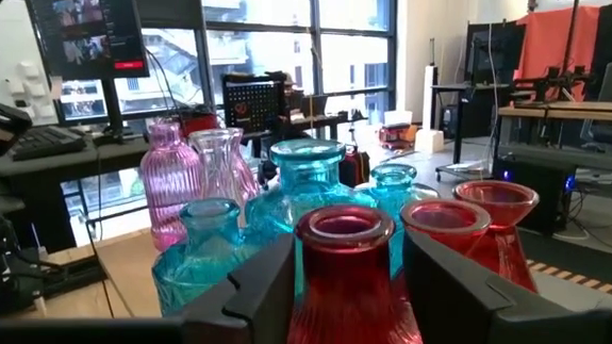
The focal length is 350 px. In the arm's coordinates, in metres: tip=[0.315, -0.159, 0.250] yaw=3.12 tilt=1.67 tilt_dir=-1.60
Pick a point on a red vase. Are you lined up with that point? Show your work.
Red vase: at (354, 340)
Going straight down, the gripper lands at: (351, 246)
Offset right in the image ≈ -0.001 m
Offset up in the image ≈ -0.017 m
Image right, in the arm's axes = (cos(yaw), sin(yaw)) = (cos(3.12), sin(3.12)) = (-1.000, 0.022)
Image up, in the arm's axes = (-sin(yaw), cos(yaw)) = (-0.022, -1.000)
Move = offset right × image right + offset up × image up = -0.001 × (-1.000, 0.022) + (-0.017) × (-0.022, -1.000) = (0.001, 0.017) m
New position = tip + move = (0.315, -0.159) + (0.001, 0.017) = (0.316, -0.142) m
Distance to move = √(0.001² + 0.017²) = 0.017 m
Lined up (within 0.02 m)? 0.017 < 0.02, so yes
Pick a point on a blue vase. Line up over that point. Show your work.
Blue vase: at (198, 261)
Going straight down, the gripper lands at: (351, 246)
Offset right in the image ≈ -0.070 m
Offset up in the image ≈ 0.052 m (as if seen from straight overhead; perspective puts the point's pixel below the landing spot)
Image right, in the arm's axes = (cos(yaw), sin(yaw)) = (cos(3.12), sin(3.12)) = (-1.000, 0.022)
Image up, in the arm's axes = (-sin(yaw), cos(yaw)) = (-0.022, -1.000)
Move = offset right × image right + offset up × image up = -0.070 × (-1.000, 0.022) + 0.052 × (-0.022, -1.000) = (0.069, -0.054) m
New position = tip + move = (0.315, -0.159) + (0.069, -0.054) = (0.384, -0.213) m
Distance to move = √(0.069² + (-0.054)²) = 0.088 m
Lined up to begin with (within 0.02 m)? 0.088 ≥ 0.02, so no
